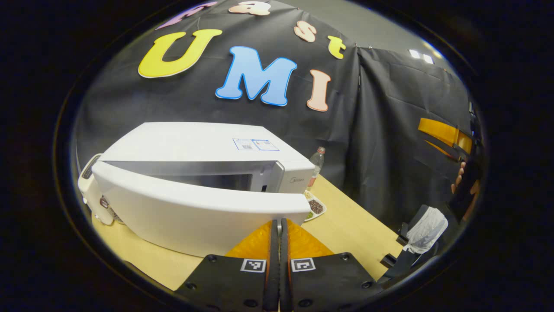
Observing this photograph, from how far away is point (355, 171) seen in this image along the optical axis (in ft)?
3.171

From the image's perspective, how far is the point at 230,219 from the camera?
0.118 meters

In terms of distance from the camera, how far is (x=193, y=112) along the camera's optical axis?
44.8cm

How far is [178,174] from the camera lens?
0.551 feet

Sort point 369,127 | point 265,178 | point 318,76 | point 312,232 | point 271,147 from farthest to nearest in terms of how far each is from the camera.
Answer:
point 369,127 → point 318,76 → point 312,232 → point 271,147 → point 265,178

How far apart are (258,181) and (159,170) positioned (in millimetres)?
180

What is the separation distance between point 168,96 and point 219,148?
41.7 cm

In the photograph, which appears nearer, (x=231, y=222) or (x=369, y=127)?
(x=231, y=222)

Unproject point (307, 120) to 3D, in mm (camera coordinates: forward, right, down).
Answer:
(758, 173, -251)

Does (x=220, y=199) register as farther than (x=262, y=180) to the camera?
No

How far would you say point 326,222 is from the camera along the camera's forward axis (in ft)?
1.483

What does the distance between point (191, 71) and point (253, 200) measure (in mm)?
579

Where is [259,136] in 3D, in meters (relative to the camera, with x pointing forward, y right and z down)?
(0.348, -0.046, -0.065)

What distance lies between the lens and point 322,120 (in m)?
0.807

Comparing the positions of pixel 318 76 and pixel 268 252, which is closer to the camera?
pixel 268 252

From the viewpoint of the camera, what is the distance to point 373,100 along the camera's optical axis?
773mm

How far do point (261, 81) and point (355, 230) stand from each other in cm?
82.9

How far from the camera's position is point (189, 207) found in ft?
0.333

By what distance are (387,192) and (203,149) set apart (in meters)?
1.232

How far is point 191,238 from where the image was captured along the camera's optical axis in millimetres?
118

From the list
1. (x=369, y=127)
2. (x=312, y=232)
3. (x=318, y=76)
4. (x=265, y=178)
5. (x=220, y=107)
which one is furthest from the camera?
(x=369, y=127)

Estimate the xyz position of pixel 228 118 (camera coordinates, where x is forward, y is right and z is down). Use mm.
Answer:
(545, -211, -195)

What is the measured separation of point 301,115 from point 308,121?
0.230ft
